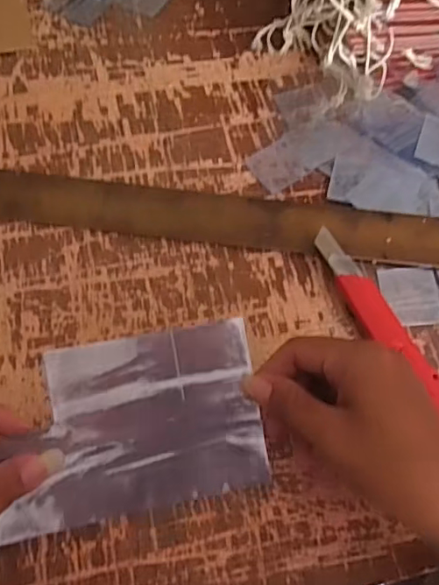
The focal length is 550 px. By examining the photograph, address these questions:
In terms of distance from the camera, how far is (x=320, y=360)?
32.6 centimetres

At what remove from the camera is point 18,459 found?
12.55 inches

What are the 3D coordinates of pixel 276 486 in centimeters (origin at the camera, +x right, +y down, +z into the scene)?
(3.8, 12.9, 36.7)

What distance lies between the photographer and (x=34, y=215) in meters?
0.447

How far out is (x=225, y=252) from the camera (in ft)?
1.462

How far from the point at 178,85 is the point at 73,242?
0.651ft

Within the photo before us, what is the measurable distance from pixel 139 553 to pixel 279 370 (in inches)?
5.66

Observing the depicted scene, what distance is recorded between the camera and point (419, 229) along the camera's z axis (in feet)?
1.491

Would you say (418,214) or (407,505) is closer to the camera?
(407,505)

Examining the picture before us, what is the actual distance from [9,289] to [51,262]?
0.037m

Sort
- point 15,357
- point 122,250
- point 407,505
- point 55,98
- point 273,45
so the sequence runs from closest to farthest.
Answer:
1. point 407,505
2. point 15,357
3. point 122,250
4. point 55,98
5. point 273,45

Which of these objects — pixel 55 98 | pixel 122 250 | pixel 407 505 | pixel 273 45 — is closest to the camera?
pixel 407 505

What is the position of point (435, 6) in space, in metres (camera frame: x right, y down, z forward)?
(0.187, -0.247, 0.473)

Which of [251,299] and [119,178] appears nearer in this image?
[251,299]

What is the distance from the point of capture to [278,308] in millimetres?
425

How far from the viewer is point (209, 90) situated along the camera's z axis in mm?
529

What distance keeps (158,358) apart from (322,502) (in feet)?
0.473

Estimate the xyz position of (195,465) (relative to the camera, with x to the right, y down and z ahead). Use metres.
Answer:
(-0.016, 0.114, 0.364)

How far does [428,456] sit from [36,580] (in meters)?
0.241

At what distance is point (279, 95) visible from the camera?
1.749ft

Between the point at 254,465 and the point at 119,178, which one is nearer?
the point at 254,465

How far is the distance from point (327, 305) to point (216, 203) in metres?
0.125

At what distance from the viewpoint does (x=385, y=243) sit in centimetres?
44.9
